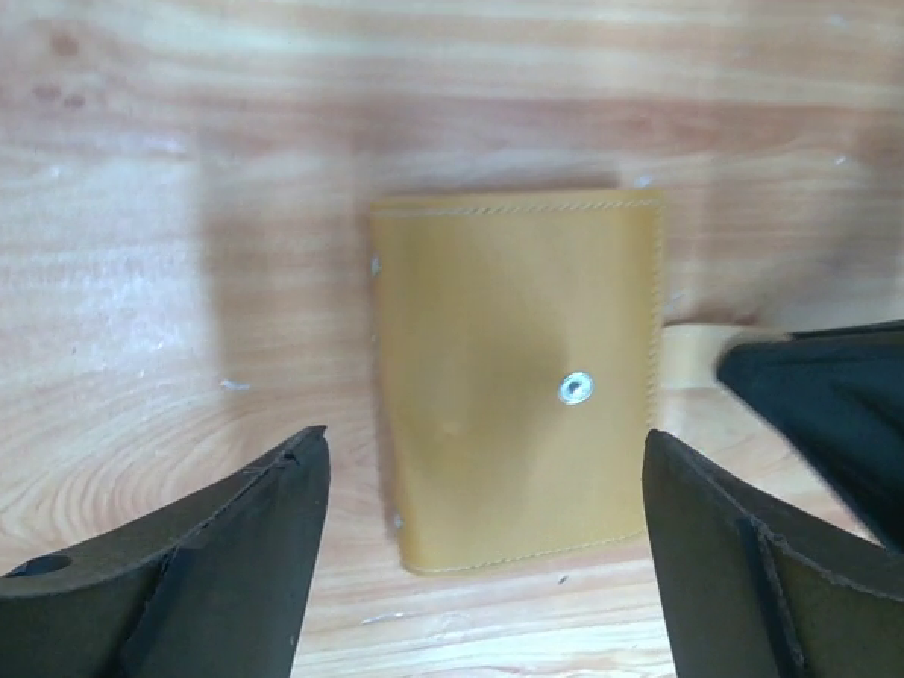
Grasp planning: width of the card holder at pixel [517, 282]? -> 77 millimeters
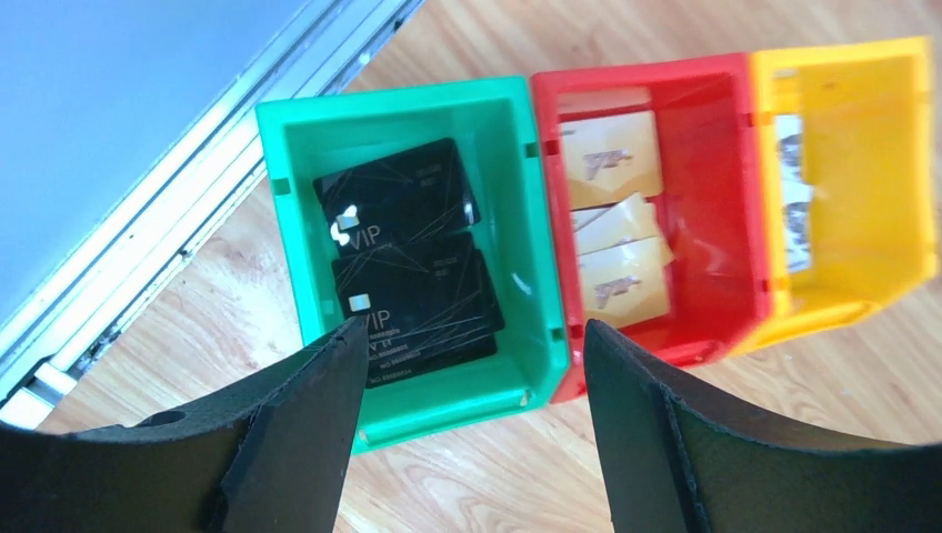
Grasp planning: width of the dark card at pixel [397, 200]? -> 50 millimeters
